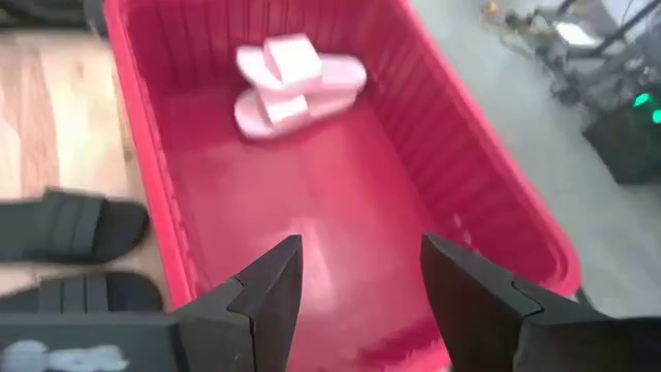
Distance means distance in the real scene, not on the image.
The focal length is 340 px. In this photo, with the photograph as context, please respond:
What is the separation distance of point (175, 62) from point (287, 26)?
0.648 feet

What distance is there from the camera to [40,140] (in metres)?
0.522

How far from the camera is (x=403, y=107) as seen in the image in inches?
23.75

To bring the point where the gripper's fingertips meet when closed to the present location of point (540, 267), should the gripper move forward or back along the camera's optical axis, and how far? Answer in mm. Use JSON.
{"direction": "forward", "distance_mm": 313}

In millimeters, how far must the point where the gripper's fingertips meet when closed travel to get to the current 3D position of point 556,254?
404

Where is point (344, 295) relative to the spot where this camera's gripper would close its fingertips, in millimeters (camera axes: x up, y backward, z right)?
(-150, -417, 11)

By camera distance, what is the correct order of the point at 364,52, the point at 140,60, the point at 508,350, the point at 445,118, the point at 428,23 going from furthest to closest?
the point at 428,23, the point at 364,52, the point at 445,118, the point at 140,60, the point at 508,350

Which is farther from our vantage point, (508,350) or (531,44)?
(531,44)

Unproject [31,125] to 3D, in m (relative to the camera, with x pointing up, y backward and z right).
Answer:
(0.099, -0.528, -0.476)

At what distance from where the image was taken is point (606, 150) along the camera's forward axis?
2.221 m

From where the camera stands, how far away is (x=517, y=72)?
96.60 inches

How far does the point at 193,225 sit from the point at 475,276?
19.58 inches

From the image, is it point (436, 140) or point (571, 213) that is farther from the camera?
point (571, 213)

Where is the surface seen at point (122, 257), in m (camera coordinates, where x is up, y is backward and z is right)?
(-0.100, -0.473, -0.297)

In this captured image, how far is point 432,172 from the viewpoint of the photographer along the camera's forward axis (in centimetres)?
58.1

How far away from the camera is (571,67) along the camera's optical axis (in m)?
2.594

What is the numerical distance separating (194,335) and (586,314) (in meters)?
0.064

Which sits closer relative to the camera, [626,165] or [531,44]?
[626,165]

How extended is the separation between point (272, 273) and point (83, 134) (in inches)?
24.36

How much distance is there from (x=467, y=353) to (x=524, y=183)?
425 millimetres

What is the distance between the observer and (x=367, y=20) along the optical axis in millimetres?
613

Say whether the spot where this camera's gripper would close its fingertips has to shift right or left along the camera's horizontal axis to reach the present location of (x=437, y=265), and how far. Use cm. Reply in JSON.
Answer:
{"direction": "right", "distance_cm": 1.9}

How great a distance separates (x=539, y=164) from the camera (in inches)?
81.61

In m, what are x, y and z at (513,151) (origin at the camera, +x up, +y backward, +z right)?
(0.224, -2.066, 1.133)

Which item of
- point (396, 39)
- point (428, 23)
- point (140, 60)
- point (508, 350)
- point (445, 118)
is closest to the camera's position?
point (508, 350)

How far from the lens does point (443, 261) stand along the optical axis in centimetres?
8.9

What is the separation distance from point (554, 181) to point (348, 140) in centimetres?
192.4
